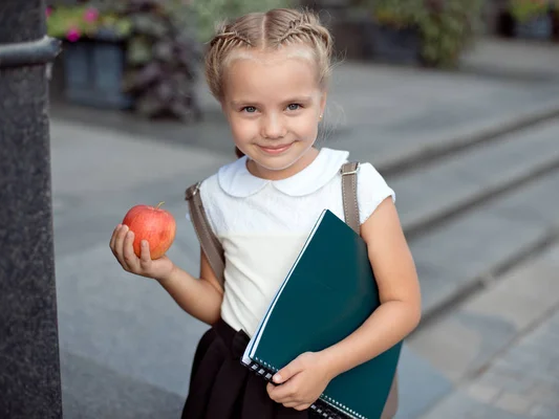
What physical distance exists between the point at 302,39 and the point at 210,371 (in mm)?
732

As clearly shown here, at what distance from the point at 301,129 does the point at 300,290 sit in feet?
1.02

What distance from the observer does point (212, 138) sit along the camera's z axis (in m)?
5.93

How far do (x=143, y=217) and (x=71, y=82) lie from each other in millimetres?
5717

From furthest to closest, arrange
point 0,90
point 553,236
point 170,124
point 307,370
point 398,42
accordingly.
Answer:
1. point 398,42
2. point 170,124
3. point 553,236
4. point 307,370
5. point 0,90

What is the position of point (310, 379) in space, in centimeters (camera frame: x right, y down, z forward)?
(6, 32, 155)

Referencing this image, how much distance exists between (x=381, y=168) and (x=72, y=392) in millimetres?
3123

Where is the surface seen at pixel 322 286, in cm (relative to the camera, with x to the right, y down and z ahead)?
(8, 15, 159)

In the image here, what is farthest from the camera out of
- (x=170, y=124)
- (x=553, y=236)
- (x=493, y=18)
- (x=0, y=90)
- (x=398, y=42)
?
(x=493, y=18)

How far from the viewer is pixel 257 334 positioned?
153cm

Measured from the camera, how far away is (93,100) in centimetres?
685

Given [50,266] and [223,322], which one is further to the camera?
[223,322]

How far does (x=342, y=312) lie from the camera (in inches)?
64.7

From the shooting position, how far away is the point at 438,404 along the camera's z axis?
3.16 meters

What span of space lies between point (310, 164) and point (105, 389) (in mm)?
1161

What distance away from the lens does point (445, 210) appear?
499cm

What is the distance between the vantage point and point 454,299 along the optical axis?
4.10 m

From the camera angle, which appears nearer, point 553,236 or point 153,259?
point 153,259

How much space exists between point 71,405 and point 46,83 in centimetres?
132

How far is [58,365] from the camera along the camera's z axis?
1388 mm

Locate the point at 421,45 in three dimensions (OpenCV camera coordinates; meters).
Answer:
(1.71, -1.98, 9.88)

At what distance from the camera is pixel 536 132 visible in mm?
7138

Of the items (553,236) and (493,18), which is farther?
(493,18)
